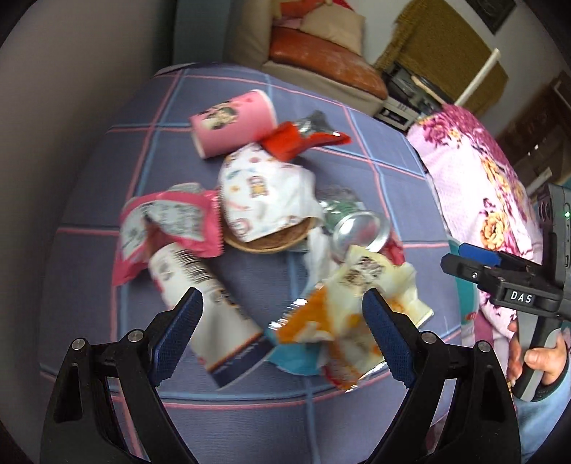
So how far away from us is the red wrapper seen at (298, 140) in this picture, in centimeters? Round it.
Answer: 20 centimeters
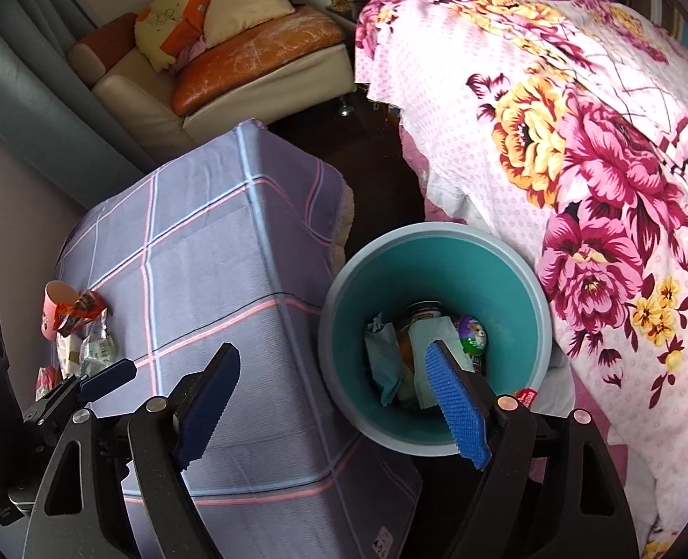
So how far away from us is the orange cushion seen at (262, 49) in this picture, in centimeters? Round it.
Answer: 71 centimeters
